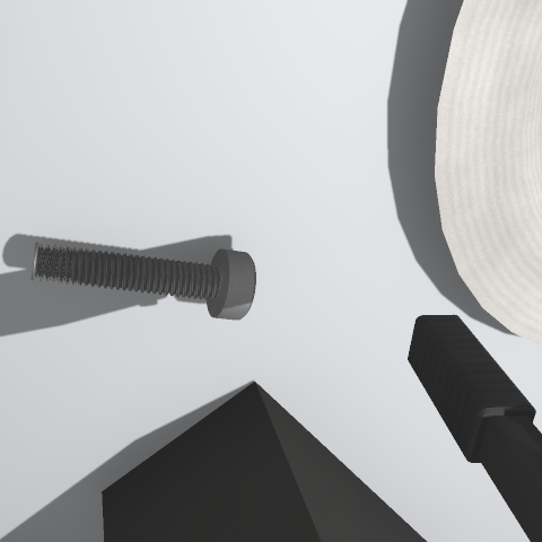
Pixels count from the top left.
Q1. Shift the hand to face the spot at (280, 111): how much over and up or down?
A. left 2.7 centimetres and up 4.1 centimetres B. right 2.7 centimetres and down 4.1 centimetres C. right 2.7 centimetres and up 4.1 centimetres D. left 2.7 centimetres and down 4.1 centimetres
A1. C

Q2. I need to know which of the bolt and the spot at (283, 12) is closer to the gripper fingertips.
A. the bolt B. the spot at (283, 12)
A2. A

Q3. How far left or right, up or down, and forward or back must the fingertips move to reach the spot at (384, 356)?
A. left 8.0 centimetres, up 6.1 centimetres and forward 7.8 centimetres B. left 8.0 centimetres, down 6.1 centimetres and forward 7.8 centimetres C. right 8.0 centimetres, up 6.1 centimetres and forward 7.8 centimetres D. right 8.0 centimetres, down 6.1 centimetres and forward 7.8 centimetres
A3. D

Q4. Would the spot at (280, 111) remain out ahead of the end effector after it moves 9 centimetres forward?
A. No B. Yes
A4. A

